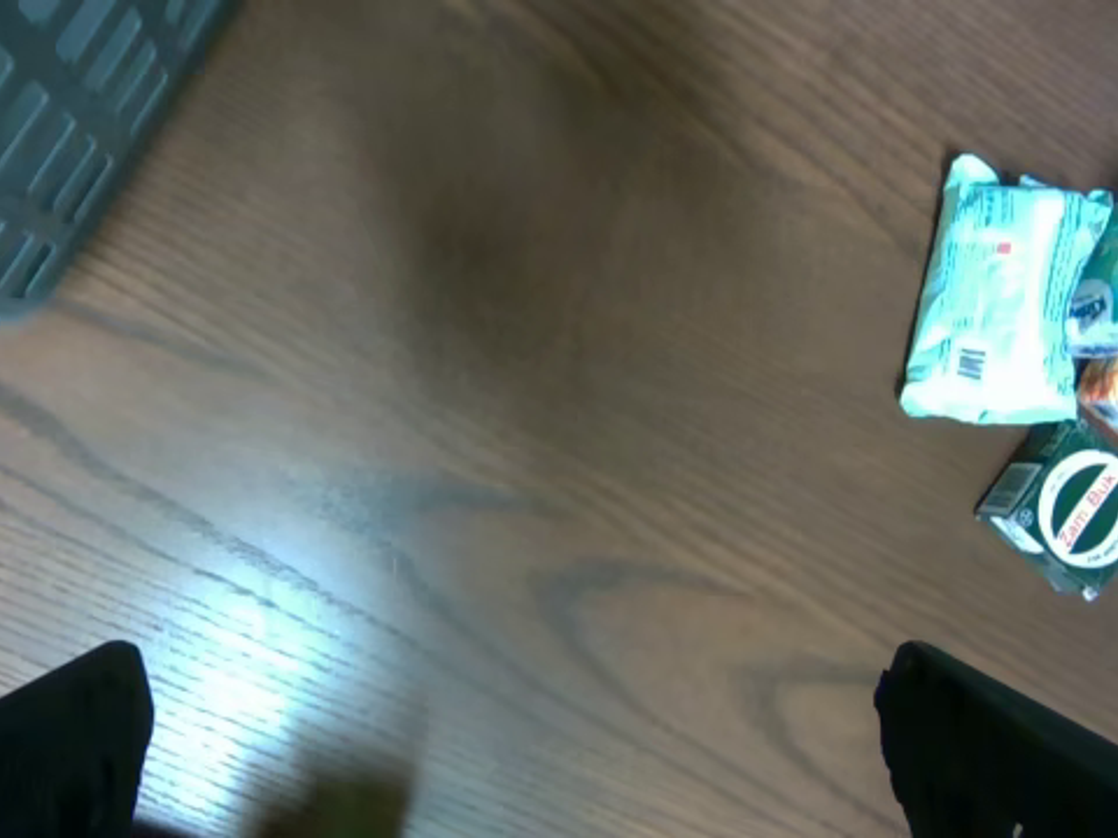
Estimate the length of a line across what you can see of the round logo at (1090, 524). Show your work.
Real size ≈ 5.7 cm
Opposite edges: (1090, 450), (1090, 569)
Size in pixels = 569 − 450 = 119 px
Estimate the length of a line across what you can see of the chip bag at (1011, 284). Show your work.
Real size ≈ 11.1 cm
Opposite edges: (984, 422), (1032, 183)
Size in pixels = √((1032 − 984)² + (422 − 183)²) = 244 px
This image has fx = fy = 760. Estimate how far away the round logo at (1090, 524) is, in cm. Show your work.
Depth = focal length × real size ÷ size in pixels = 760 × 5.7 ÷ 119 = 36.4 cm
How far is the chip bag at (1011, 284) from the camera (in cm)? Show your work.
Depth = focal length × real size ÷ size in pixels = 760 × 11.1 ÷ 244 = 34.6 cm
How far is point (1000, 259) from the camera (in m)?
0.341
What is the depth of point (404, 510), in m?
0.332
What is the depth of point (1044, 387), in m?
0.344
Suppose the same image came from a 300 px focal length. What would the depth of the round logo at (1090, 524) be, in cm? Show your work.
Depth = focal length × real size ÷ size in pixels = 300 × 5.7 ÷ 119 = 14.4 cm
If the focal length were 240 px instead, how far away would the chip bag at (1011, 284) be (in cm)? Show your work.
Depth = focal length × real size ÷ size in pixels = 240 × 11.1 ÷ 244 = 10.9 cm
